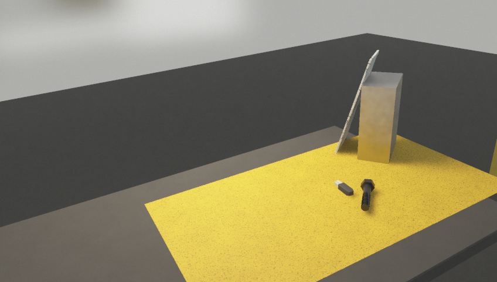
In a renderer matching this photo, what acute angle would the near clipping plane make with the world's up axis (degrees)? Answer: 25
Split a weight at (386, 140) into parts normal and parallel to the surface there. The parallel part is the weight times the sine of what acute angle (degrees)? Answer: 90
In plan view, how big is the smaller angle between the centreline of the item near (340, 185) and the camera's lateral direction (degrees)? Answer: 66
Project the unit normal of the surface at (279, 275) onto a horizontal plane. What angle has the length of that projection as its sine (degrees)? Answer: 0
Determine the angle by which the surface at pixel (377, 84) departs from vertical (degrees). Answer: 88
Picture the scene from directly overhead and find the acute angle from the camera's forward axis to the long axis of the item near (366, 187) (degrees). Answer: 21
